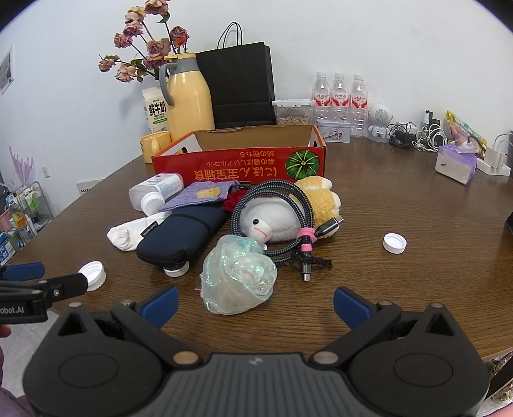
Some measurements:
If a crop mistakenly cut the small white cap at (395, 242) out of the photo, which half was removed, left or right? right
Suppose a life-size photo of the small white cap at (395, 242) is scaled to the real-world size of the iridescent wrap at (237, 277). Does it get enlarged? yes
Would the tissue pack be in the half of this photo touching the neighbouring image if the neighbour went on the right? yes
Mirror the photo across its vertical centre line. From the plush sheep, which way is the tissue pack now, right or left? left
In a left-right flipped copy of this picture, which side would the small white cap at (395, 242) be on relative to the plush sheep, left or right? left
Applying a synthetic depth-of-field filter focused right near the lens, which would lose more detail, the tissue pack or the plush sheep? the tissue pack
